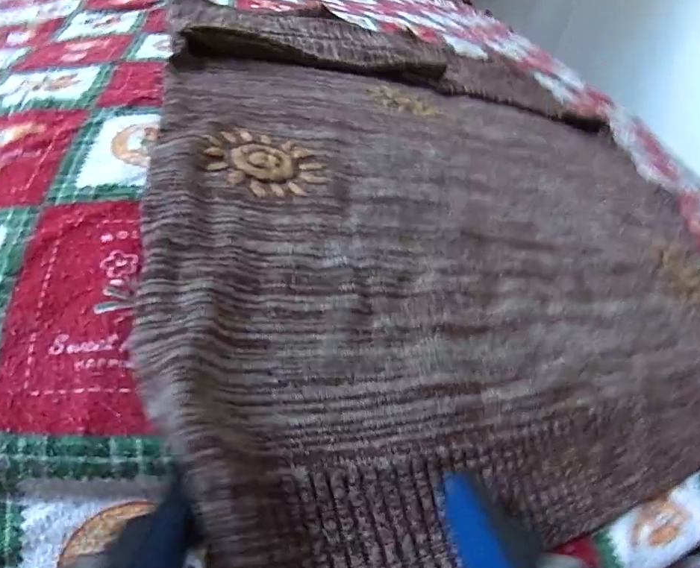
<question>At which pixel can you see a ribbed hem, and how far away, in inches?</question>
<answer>(354, 530), 4 in</answer>
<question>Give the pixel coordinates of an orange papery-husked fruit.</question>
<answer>not found</answer>
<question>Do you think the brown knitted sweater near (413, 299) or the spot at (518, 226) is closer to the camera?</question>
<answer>brown knitted sweater near (413, 299)</answer>
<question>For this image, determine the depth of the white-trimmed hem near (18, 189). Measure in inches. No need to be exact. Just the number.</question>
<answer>white-trimmed hem not visible</answer>
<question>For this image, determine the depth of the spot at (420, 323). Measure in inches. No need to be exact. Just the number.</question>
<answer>6</answer>
